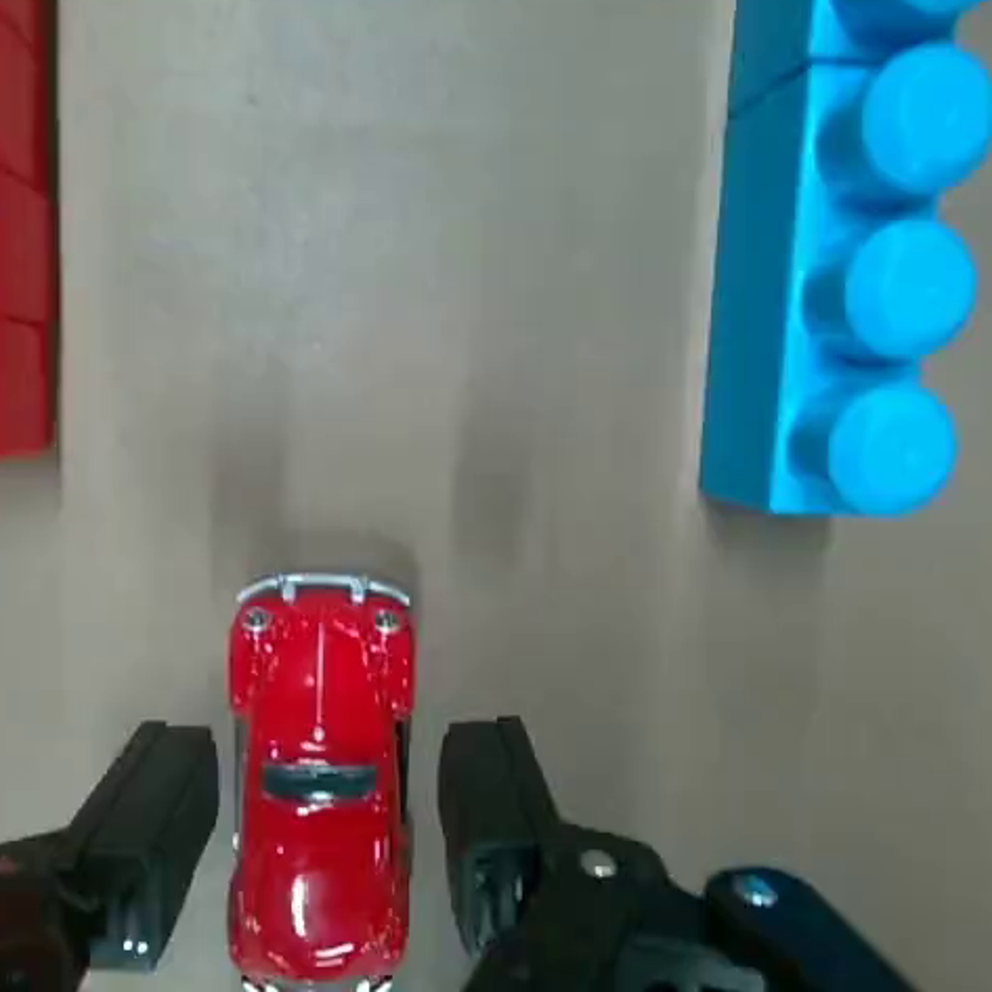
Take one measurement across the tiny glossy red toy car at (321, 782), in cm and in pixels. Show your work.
Real size: about 3.5 cm
Edges: (235, 782), (405, 782)
Apparent size = 405 - 235 = 170 px
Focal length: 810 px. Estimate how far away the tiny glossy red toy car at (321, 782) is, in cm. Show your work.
Distance from the camera = focal length * real size / apparent size = 810 * 3.5 / 170 = 16.7 cm
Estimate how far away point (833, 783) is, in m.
0.228
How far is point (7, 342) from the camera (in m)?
0.179
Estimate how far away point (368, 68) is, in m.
0.201
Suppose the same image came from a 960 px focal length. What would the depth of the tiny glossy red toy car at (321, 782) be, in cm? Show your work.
Distance from the camera = focal length * real size / apparent size = 960 * 3.5 / 170 = 19.8 cm
